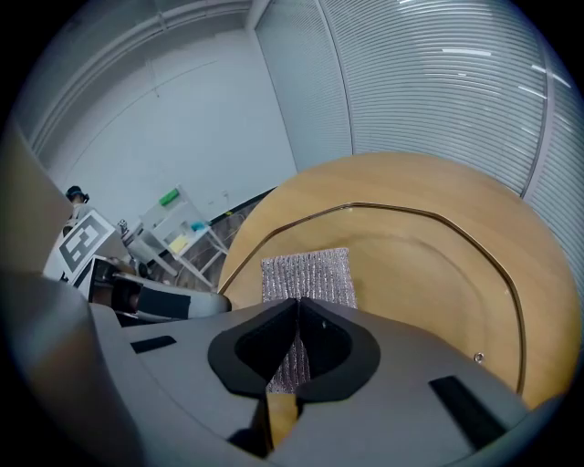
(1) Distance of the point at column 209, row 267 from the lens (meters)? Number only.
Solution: 1.332
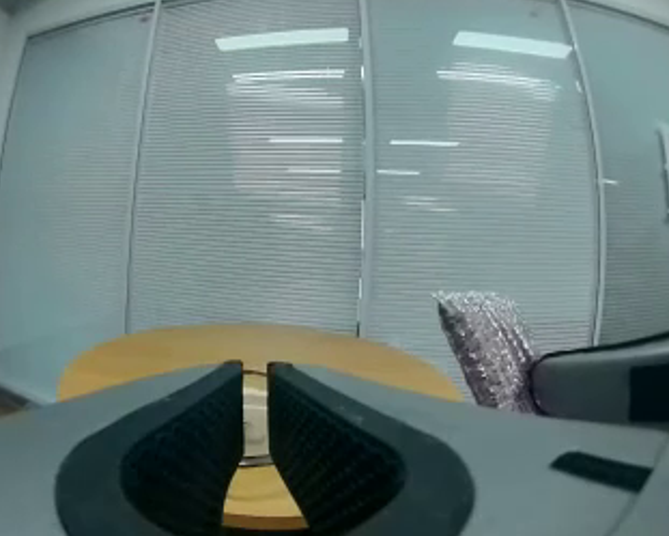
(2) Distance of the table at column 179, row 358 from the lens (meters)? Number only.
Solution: 0.830
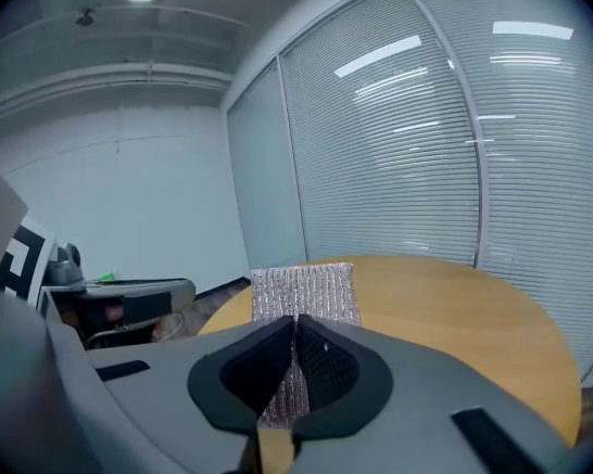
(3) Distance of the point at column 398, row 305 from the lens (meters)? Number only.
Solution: 0.395
